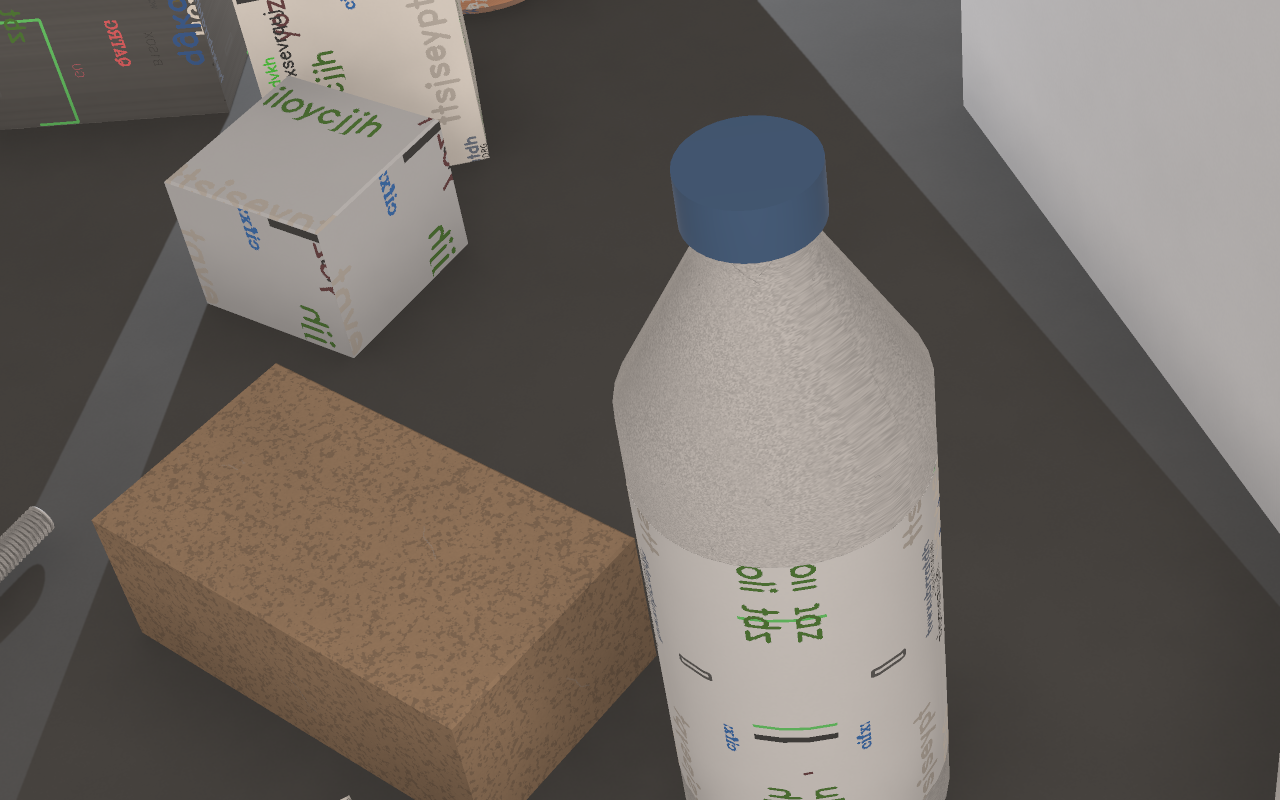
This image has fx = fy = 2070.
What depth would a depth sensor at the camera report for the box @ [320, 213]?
25.3 inches.
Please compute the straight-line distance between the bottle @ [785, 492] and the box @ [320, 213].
10.7 inches.
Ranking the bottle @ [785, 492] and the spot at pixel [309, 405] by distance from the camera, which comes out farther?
The spot at pixel [309, 405].
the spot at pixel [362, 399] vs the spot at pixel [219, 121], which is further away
The spot at pixel [219, 121].
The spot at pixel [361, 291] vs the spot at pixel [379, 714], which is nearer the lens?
The spot at pixel [379, 714].
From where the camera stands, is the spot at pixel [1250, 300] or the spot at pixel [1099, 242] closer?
The spot at pixel [1250, 300].
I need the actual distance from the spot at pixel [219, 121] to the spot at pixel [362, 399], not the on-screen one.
6.9 inches.
